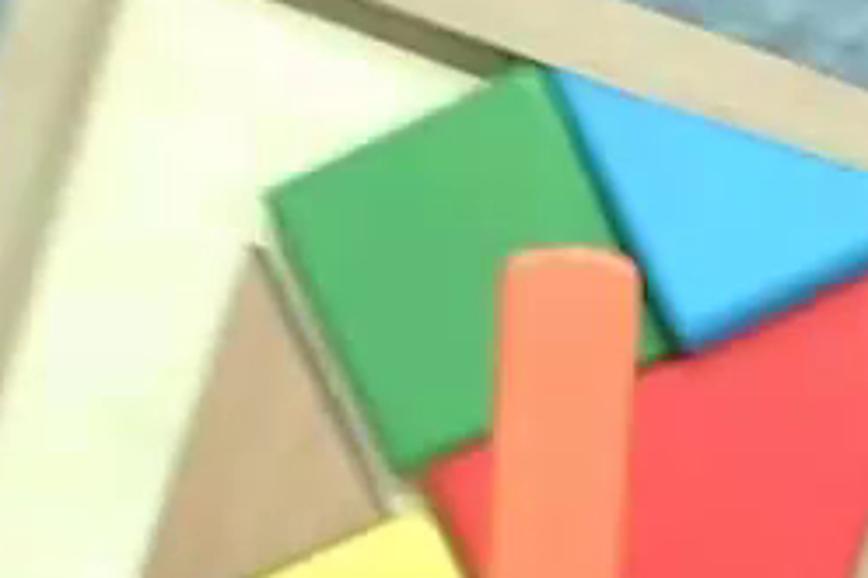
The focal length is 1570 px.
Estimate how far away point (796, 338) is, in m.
0.176
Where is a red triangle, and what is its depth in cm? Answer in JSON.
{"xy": [768, 439], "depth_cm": 17.7}
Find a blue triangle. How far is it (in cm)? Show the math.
Position in the image: (743, 222)
Endpoints: (695, 343), (762, 137)
Apparent span = √((762 − 695)² + (343 − 137)²) = 217 px
Actual span ≈ 2.4 cm
Depth = focal length × actual span / apparent span = 1570 × 2.4 / 217 = 17.4 cm
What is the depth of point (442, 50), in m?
0.181
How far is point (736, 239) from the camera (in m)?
0.175
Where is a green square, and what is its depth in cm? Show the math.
Position in the image: (400, 229)
Endpoints: (328, 336), (601, 201)
Apparent span = √((601 − 328)² + (336 − 201)²) = 305 px
Actual span ≈ 3.4 cm
Depth = focal length × actual span / apparent span = 1570 × 3.4 / 305 = 17.5 cm
